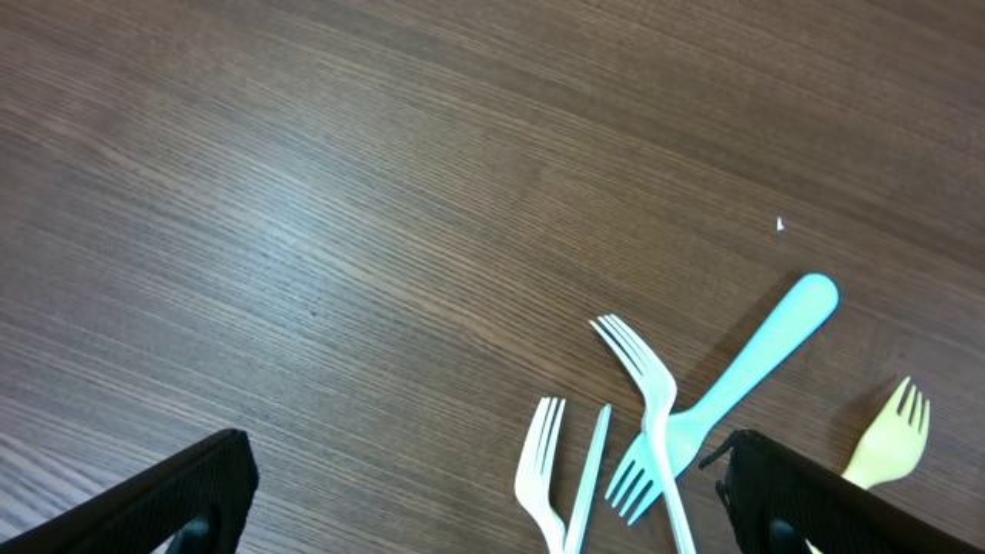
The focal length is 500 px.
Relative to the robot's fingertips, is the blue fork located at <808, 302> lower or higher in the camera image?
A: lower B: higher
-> B
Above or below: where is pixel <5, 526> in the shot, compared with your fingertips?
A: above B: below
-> B
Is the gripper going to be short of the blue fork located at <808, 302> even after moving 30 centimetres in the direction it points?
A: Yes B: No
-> B
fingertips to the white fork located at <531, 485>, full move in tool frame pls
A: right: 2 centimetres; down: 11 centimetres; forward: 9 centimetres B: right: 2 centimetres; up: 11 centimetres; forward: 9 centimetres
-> A
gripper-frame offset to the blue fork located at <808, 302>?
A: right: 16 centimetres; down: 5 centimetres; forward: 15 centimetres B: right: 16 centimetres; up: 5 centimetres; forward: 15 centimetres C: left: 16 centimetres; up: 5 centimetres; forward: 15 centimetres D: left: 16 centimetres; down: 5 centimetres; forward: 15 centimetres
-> A
